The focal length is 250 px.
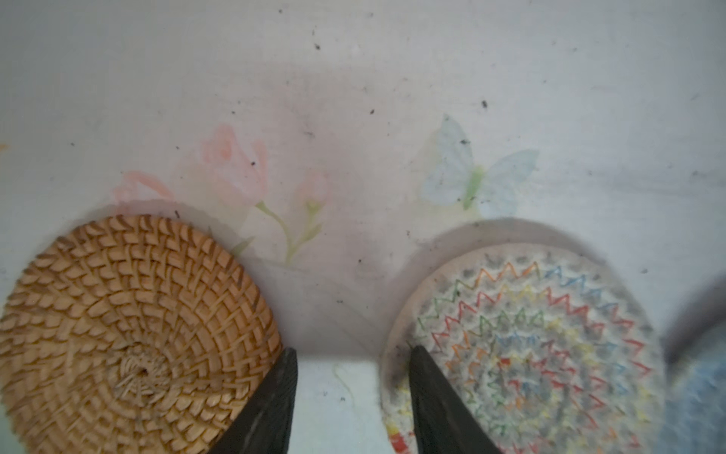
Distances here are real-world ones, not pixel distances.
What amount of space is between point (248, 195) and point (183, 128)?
0.113 ft

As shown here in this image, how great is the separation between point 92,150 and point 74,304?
0.188 feet

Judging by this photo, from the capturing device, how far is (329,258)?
0.10 m

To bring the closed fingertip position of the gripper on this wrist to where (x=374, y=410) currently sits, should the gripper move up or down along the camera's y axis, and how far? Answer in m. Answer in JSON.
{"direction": "down", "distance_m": 0.024}

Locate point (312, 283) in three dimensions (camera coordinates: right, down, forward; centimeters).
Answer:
(-1.7, 2.5, 10.4)

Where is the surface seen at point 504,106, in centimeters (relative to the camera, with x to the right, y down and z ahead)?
(5.8, -4.1, 9.9)

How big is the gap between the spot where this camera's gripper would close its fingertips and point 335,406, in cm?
2.7

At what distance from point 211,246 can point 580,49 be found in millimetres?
159

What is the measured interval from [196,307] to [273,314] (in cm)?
3.0

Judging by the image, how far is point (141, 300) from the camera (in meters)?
0.10

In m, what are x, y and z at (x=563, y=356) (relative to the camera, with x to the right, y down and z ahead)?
(0.082, 0.050, 0.099)

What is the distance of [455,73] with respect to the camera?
98 mm

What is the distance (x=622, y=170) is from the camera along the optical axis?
99mm

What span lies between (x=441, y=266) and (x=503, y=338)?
0.04 meters

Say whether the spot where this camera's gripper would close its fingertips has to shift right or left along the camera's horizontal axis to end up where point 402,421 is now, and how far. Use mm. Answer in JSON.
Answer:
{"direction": "right", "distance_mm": 21}

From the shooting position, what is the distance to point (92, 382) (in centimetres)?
10.2

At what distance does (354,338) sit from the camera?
4.13 inches

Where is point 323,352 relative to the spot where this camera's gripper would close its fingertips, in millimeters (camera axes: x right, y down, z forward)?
(-12, 1, 11)

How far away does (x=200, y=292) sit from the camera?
10.0 centimetres

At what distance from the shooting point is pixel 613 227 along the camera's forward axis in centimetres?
10.0

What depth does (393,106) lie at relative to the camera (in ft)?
0.33

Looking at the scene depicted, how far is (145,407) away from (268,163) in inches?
4.10
